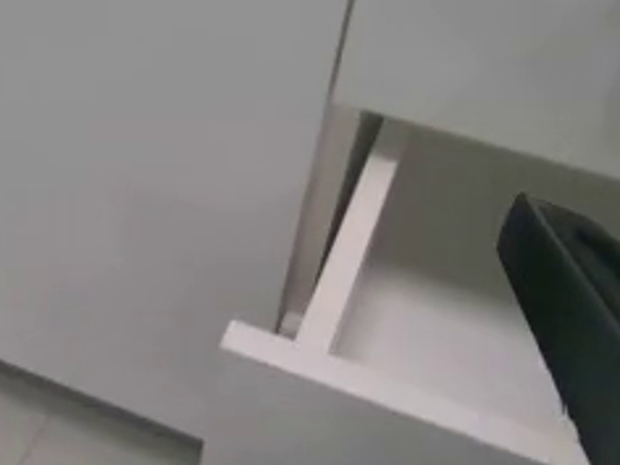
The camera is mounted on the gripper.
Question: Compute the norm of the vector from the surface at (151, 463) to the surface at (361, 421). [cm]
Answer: 48.8

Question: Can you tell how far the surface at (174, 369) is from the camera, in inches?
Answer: 27.5

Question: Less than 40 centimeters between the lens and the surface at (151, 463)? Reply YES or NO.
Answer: NO

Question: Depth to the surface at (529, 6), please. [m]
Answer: 0.432

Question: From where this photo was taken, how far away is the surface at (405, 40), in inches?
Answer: 18.1

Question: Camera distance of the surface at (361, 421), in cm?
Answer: 40.6

